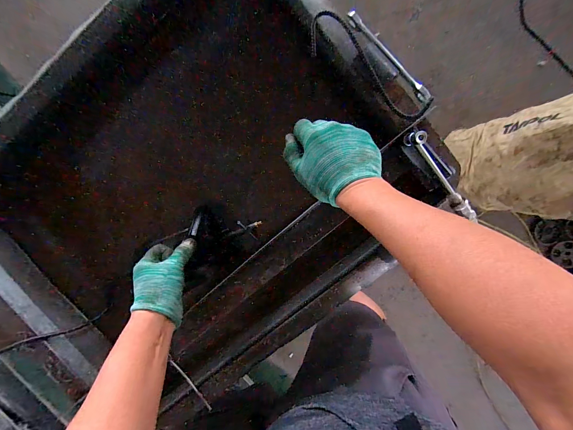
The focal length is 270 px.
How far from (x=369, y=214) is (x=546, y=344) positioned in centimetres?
16.9

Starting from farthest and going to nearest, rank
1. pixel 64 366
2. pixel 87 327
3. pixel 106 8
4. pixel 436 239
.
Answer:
1. pixel 87 327
2. pixel 64 366
3. pixel 106 8
4. pixel 436 239

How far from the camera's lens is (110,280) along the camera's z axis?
0.603m

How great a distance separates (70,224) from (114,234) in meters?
0.085

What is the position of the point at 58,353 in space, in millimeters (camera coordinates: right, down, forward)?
(-413, 252, 487)

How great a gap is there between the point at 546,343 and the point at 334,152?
249 mm

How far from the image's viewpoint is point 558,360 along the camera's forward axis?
0.144m

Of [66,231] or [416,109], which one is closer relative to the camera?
[416,109]

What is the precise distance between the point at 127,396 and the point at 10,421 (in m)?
0.457

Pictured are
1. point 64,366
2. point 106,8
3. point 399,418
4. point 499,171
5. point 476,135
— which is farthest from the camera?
point 476,135

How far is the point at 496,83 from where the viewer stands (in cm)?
104.1

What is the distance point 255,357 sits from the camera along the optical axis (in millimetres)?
456

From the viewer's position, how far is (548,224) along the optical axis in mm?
1029

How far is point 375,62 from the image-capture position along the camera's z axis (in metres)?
0.373

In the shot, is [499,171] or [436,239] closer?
[436,239]

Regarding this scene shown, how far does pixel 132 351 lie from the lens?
32.1cm

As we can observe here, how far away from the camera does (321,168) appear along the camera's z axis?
329 millimetres

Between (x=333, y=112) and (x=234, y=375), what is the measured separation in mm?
477

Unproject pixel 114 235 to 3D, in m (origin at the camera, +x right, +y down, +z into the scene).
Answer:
(-0.392, 0.047, 0.615)

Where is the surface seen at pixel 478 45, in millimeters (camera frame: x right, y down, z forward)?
(757, -664, 1047)

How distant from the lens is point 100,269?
60.1 centimetres

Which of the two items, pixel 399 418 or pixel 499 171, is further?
pixel 499 171

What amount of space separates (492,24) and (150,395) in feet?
4.892
